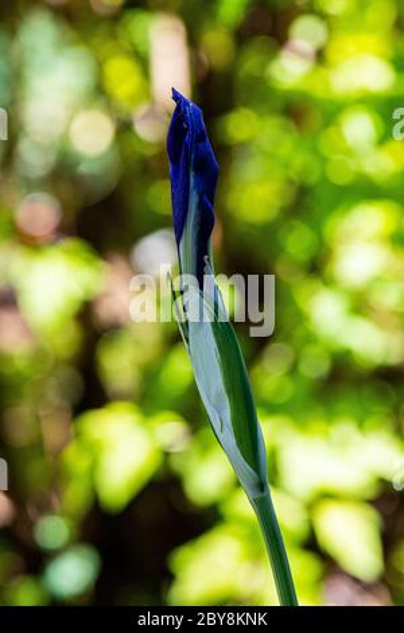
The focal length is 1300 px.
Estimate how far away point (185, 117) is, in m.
0.43
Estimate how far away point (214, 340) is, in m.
0.44
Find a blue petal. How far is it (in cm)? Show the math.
Position in the image: (191, 179)
Endpoints: (185, 97), (199, 280)
Size in pixels = √((199 - 185)² + (280 - 97)²) = 184 px
Actual size ≈ 6.1 cm
Distance from the camera = focal length × actual size / size in pixels = 1300 × 6.1 / 184 = 43.1 cm
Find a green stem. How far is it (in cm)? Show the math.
Position in the image: (275, 550)
Endpoints: (260, 494), (290, 605)
Size in pixels = √((290 - 260)² + (605 - 494)²) = 115 px
Actual size ≈ 3.6 cm
Distance from the camera = focal length × actual size / size in pixels = 1300 × 3.6 / 115 = 40.7 cm
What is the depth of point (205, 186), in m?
0.44
